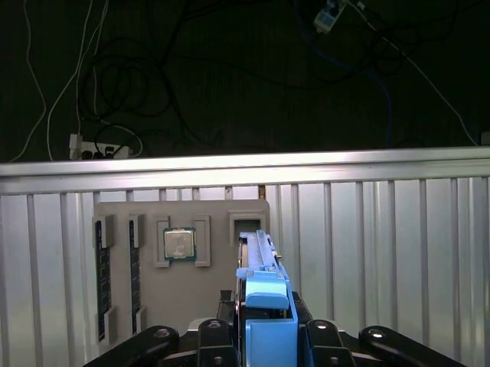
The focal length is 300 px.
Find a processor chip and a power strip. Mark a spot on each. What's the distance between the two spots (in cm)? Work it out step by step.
Processor chip: pixel (180, 245), depth ≈ 34.7 cm
Power strip: pixel (100, 146), depth ≈ 119.7 cm
Gap across the image ≈ 55.0 cm
Depth gap = 119.7 − 34.7 = 85.0 cm
Straight-line distance = √(gap across the image² + depth gap²) = √(55.0² + 85.0²) = 101.2 cm
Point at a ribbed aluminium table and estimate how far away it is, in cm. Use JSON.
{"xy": [383, 253], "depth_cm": 37.4}
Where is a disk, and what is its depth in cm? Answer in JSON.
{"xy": [264, 293], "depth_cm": 12.5}
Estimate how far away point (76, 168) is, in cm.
36.2
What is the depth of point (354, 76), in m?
1.210
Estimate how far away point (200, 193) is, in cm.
36.6
